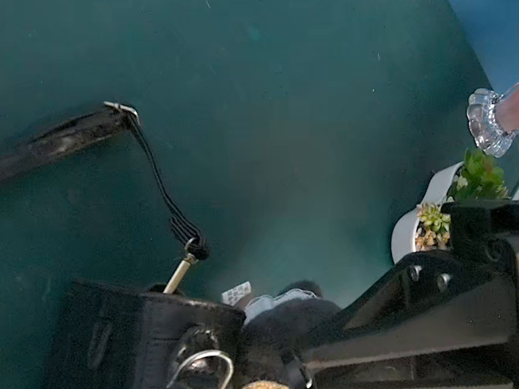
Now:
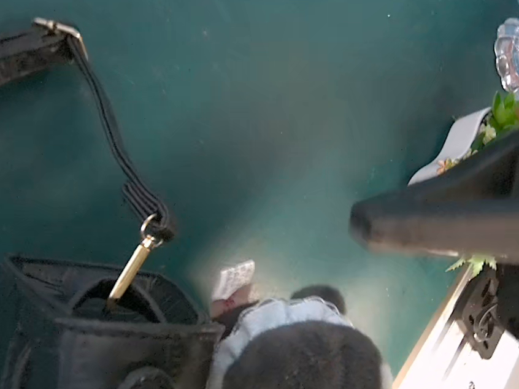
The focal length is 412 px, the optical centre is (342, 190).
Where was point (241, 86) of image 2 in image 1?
[253, 148]
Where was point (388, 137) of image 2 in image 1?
[376, 189]
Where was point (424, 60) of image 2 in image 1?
[405, 125]
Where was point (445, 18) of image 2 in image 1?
[422, 90]
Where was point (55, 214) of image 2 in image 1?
[109, 247]
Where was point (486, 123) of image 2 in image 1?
[459, 175]
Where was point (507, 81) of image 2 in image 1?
[479, 140]
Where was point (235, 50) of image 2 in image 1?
[249, 120]
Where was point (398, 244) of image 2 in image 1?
moved
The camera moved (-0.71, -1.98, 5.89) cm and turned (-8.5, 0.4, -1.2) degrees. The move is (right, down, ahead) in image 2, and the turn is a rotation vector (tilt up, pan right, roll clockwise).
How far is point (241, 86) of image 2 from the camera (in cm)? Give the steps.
Match in image 1: (253, 148)
Lens distortion: small, but non-square pixels can throw off triangulation
Estimated depth ≈ 27.2 cm
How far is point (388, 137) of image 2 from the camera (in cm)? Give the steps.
Match in image 1: (376, 189)
Lens distortion: small
With the camera's turn undone = (376, 189) rotated by (8.5, -0.4, 1.2) degrees = (374, 128)
Disparity in x = 374 - 388 = -14 px
Pixels from centre = 374 - 342 = 32 px
Depth = (focal length × move right - pixels from centre × move ahead) / disparity = (412 × (-0.71) - 32 × 5.89) / (-14) = (-292.52 - 188.48) / (-14) = -481 / (-14) = 34.4 cm
